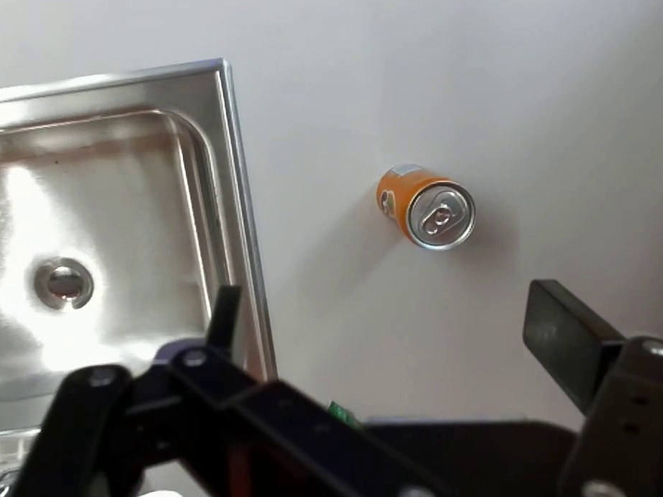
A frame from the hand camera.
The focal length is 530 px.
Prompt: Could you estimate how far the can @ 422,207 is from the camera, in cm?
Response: It's 40 cm away.

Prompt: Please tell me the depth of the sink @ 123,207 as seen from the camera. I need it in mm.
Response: Depth: 553 mm.

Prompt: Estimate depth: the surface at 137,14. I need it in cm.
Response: 43 cm from the camera.

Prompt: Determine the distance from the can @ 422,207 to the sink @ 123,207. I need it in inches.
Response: Close to 13 in.

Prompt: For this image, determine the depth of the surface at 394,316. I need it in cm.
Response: 53 cm from the camera.

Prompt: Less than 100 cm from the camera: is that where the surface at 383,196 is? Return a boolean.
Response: true

